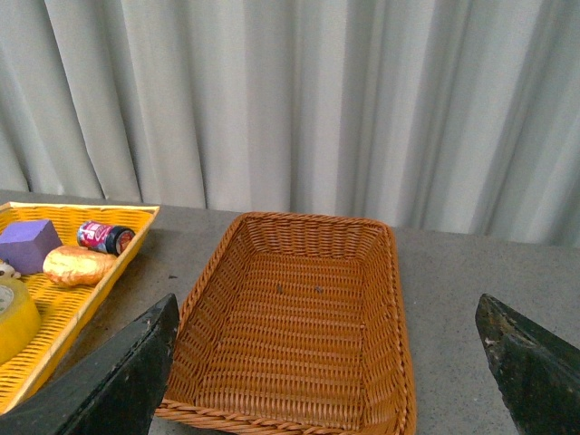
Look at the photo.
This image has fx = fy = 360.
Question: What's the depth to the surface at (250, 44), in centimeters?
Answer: 54.5

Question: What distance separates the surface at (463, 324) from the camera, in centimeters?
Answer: 46.0

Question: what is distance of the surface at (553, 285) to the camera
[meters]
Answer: 0.529

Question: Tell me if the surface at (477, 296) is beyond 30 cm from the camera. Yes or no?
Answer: yes

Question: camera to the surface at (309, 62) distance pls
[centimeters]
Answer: 58.2

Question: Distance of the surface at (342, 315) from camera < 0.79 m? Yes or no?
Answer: yes

